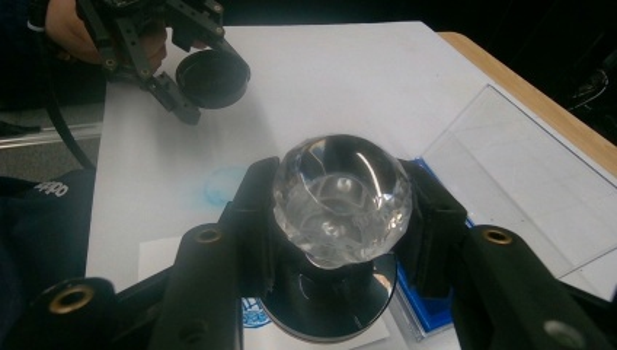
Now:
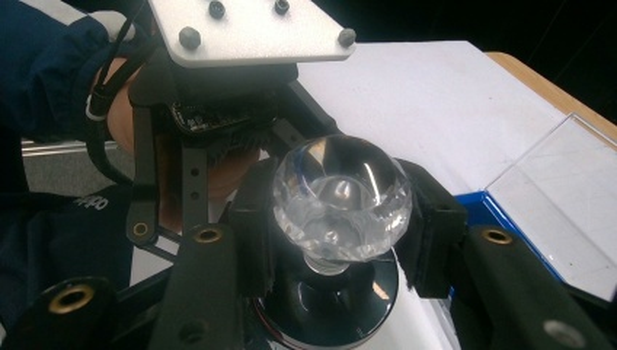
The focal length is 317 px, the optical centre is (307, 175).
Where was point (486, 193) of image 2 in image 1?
[421, 160]
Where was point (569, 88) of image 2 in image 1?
[528, 65]
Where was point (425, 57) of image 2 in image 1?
[379, 37]
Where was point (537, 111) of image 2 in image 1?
[479, 86]
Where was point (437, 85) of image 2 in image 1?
[387, 64]
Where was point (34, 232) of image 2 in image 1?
out of view
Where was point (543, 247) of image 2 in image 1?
[469, 206]
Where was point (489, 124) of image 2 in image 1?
[433, 100]
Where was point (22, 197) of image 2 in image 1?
out of view
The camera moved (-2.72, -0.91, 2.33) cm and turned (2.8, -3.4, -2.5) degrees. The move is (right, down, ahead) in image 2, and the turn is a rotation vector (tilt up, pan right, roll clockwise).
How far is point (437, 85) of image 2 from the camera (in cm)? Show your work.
Same point in image 1: (387, 64)
Lens distortion: small
Corrected for the turn = (387, 64) rotated by (-2.8, 3.4, 2.5) degrees = (410, 83)
Parallax in x = 410 - 437 = -27 px
Pixels from centre = 410 - 307 = 103 px
Depth = (focal length · move right - pixels from centre · move ahead) / parallax = (317 · (-2.72) - 103 · 2.33) / (-27) = (-862.24 - 239.99) / (-27) = -1102.23 / (-27) = 40.8 cm
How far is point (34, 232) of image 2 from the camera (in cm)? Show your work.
Same point in image 1: out of view, so can't triangulate
Depth by eye ≈ 24.5 cm
